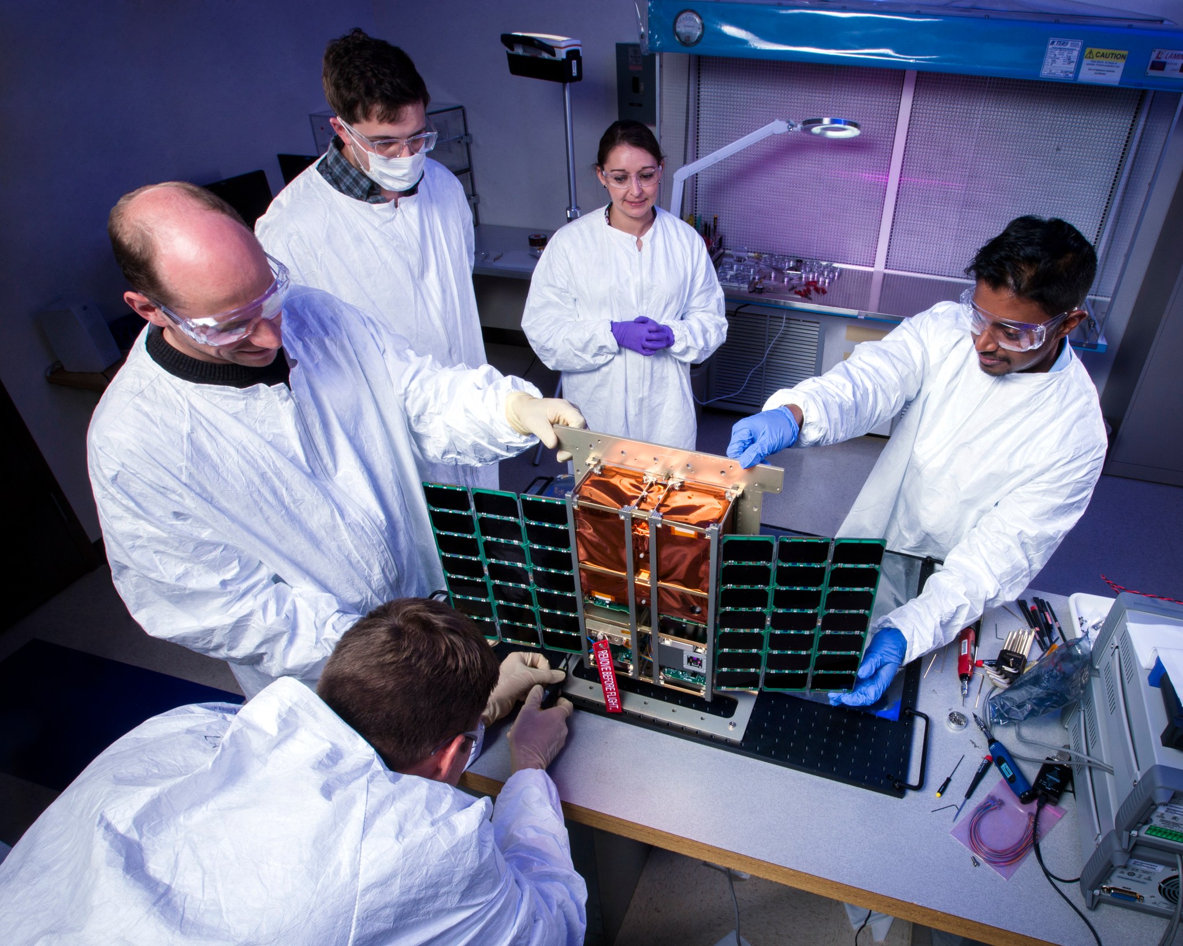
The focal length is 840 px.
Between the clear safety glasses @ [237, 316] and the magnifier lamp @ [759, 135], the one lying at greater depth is the magnifier lamp.
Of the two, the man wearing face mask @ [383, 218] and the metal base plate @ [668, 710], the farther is the man wearing face mask.
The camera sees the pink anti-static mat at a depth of 98.0 cm.
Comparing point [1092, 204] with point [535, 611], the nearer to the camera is point [535, 611].
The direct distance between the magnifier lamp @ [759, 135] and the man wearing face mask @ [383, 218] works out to 93.4 cm.
